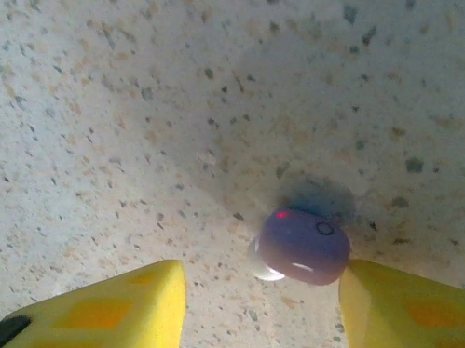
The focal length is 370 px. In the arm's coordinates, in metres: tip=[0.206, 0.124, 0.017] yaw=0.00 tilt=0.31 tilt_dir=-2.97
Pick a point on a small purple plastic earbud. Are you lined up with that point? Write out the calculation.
Small purple plastic earbud: at (303, 247)
Spot straight below the gripper: (264, 273)
Error right in the image ~ 0.010 m
Error up in the image ~ 0.015 m
Image right, in the arm's axes = (cos(yaw), sin(yaw)) = (cos(0.00), sin(0.00)) = (1.000, 0.000)
Image up, in the arm's axes = (-sin(yaw), cos(yaw)) = (0.000, 1.000)
Move = error right * image right + error up * image up = 0.010 * (1.000, 0.000) + 0.015 * (0.000, 1.000) = (0.010, 0.015) m
Target = tip + move = (0.206, 0.124) + (0.010, 0.015) = (0.216, 0.139) m
Length of the move = sqrt(0.010**2 + 0.015**2) = 0.018 m
Lined up (within 0.02 m)? 0.018 < 0.02, so yes
